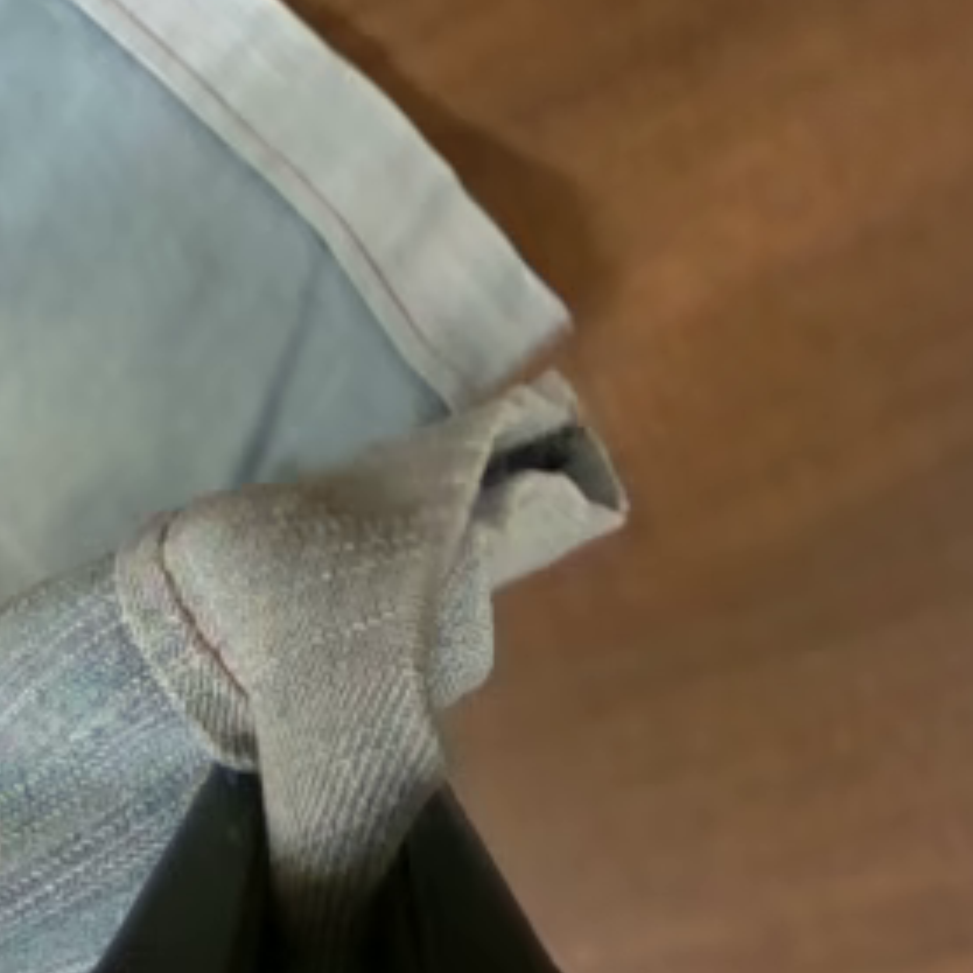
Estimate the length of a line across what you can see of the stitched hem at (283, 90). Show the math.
Actual span ≈ 3.3 cm
Edges: (229, 144), (326, 48)
Span in pixels = sqrt((326 - 229)^2 + (144 - 48)^2) = 136 px
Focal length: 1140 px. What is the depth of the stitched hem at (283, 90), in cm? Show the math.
Depth = focal length * actual span / span in pixels = 1140 * 3.3 / 136 = 27.7 cm
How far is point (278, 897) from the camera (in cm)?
7.9
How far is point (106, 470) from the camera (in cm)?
29.3
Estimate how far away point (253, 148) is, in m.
0.280
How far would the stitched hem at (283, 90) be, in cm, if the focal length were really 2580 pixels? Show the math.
Depth = focal length * actual span / span in pixels = 2580 * 3.3 / 136 = 62.6 cm
